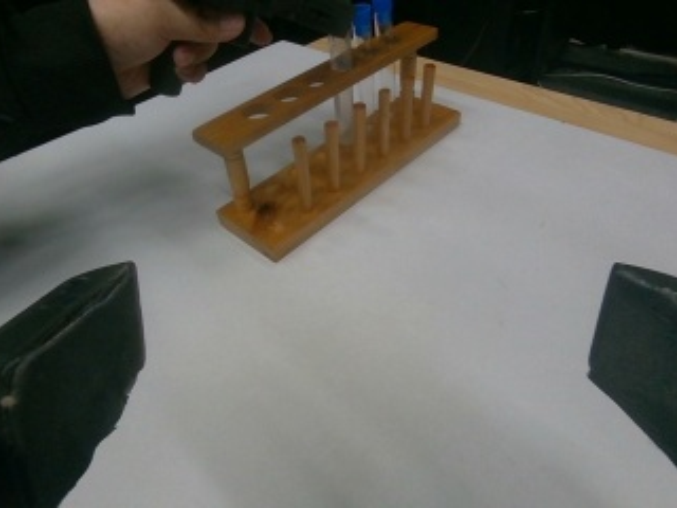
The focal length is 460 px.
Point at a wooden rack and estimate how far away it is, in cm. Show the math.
Location: (278, 210)
Endpoints: (302, 73), (363, 194)
Size in the image = √((363 − 302)² + (194 − 73)²) = 136 px
Real size ≈ 10.2 cm
Distance from the camera = focal length × real size / size in the image = 460 × 10.2 / 136 = 34.5 cm
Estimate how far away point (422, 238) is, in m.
0.334
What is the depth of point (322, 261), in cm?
32.7
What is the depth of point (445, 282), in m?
0.302
